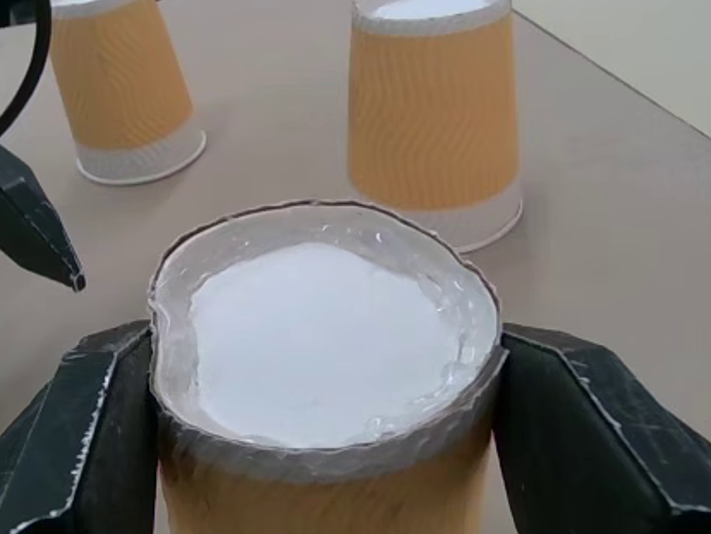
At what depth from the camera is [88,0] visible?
0.980 feet

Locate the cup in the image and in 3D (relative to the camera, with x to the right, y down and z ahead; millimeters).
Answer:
(322, 327), at (-5, 9, 101)

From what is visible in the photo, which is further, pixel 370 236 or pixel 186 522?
pixel 370 236

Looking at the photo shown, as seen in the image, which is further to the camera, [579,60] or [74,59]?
[579,60]

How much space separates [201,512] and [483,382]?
0.04 meters

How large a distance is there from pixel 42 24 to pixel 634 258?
0.24 meters

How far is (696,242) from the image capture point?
0.26 meters

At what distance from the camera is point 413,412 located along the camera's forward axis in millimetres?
83

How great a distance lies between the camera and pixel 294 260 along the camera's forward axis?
115 millimetres

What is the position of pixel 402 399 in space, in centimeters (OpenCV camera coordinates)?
(0.6, 1.6, 8.5)

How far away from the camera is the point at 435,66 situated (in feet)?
0.77

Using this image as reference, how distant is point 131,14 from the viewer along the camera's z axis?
31.3 centimetres

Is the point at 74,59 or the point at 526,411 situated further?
the point at 74,59

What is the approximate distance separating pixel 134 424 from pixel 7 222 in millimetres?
109

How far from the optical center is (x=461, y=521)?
0.329ft

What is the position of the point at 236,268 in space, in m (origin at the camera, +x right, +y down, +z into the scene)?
(-0.020, 0.000, 0.113)

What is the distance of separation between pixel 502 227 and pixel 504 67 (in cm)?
6.1

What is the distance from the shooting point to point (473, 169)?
0.26m
